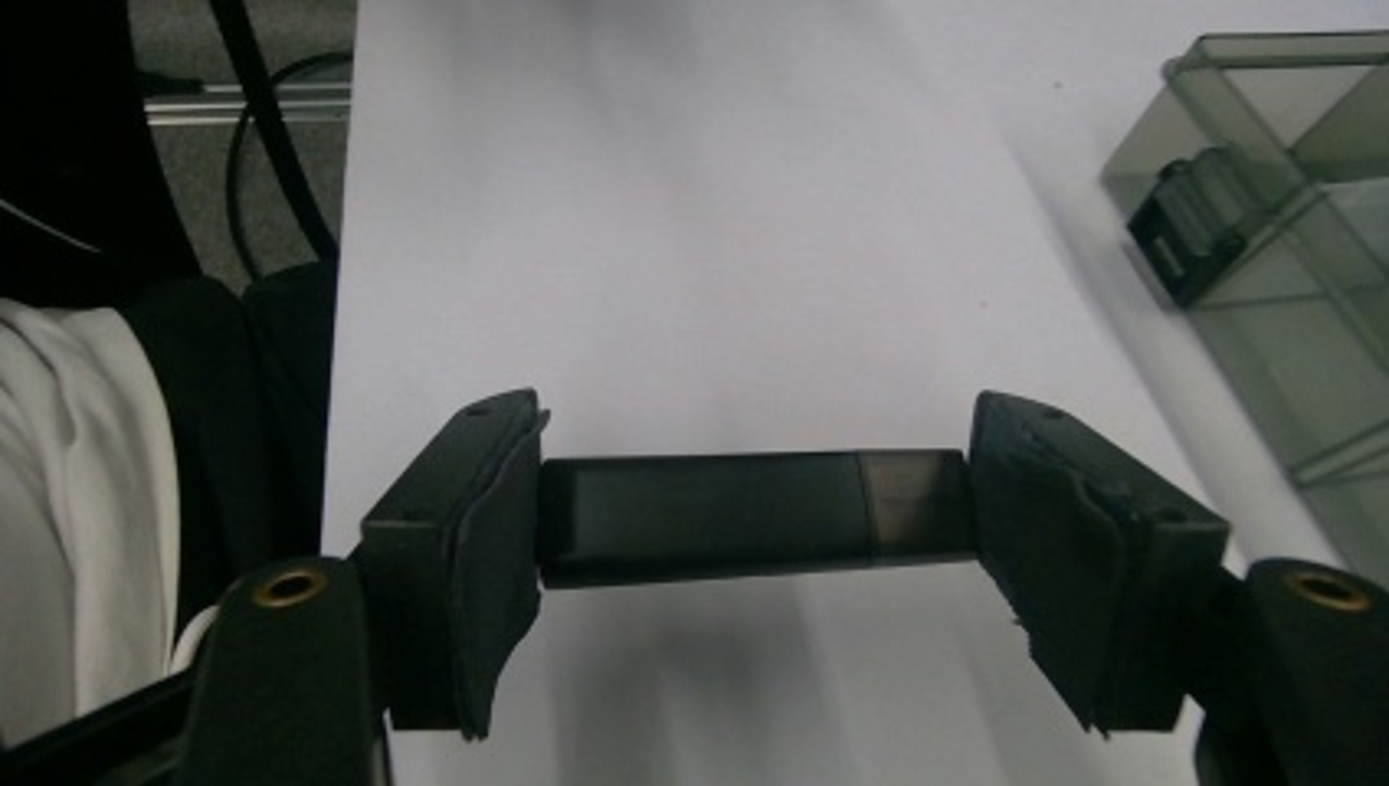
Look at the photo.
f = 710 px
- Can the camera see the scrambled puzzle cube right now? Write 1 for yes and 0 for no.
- 0
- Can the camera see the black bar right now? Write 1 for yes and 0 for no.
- 1
